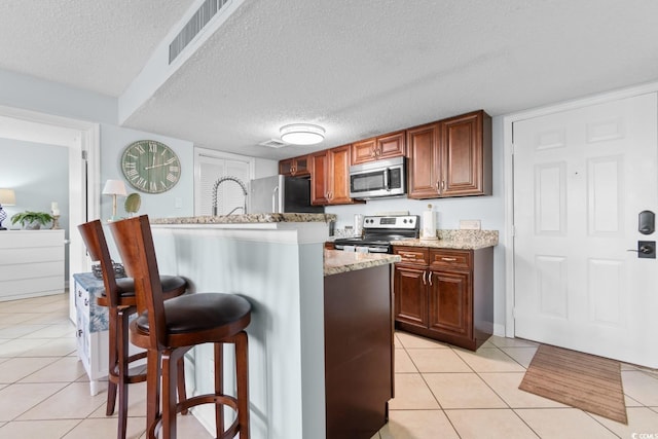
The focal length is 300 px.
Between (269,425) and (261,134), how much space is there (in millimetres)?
3001

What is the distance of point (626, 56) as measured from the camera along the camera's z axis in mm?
1874

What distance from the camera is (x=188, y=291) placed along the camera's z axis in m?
1.76

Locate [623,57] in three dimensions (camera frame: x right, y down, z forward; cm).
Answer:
(185, -102, 188)

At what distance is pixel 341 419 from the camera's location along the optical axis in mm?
1328

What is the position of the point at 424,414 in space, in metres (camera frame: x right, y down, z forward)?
(0.54, 1.11, 1.71)

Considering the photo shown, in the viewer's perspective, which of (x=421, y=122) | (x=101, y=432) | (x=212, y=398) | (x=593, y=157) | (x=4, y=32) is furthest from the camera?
(x=421, y=122)

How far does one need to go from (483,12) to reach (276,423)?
6.86ft

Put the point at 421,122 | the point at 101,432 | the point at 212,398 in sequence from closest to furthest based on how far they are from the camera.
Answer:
the point at 212,398, the point at 101,432, the point at 421,122

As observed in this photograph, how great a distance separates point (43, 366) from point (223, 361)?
185 cm

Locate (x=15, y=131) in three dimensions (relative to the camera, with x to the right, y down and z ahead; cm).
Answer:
(-354, -100, 339)

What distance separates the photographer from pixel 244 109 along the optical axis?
9.01ft

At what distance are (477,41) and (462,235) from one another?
1.92 meters

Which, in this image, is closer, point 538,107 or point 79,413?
point 79,413

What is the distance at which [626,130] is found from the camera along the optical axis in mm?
2314

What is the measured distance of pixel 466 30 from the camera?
1608mm

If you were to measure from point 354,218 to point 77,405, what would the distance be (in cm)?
318

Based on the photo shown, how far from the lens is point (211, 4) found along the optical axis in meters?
1.65

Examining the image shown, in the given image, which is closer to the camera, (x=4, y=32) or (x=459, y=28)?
(x=459, y=28)

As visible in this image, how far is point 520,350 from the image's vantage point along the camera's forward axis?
8.42 feet

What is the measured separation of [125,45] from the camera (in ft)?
7.24

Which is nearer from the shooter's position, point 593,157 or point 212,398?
point 212,398

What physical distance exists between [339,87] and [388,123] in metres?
1.01
